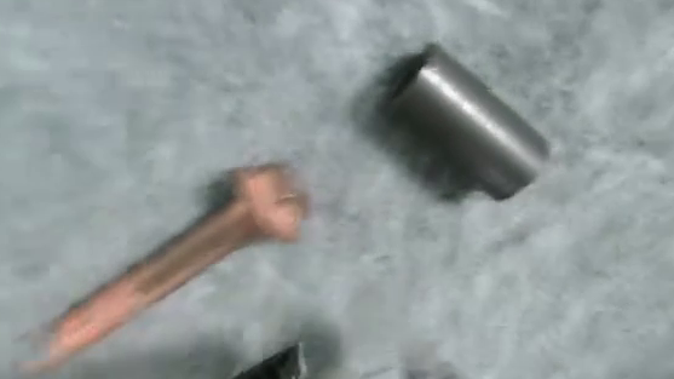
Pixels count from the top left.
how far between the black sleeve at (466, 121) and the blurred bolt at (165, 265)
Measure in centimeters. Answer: About 7.5 cm.
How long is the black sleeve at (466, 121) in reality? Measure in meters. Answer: I'd put the black sleeve at (466, 121) at 0.039 m.
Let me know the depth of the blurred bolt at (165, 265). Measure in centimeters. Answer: It's about 12.8 cm away.
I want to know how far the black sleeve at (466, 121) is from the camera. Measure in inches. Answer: Looks like 4.5 in.
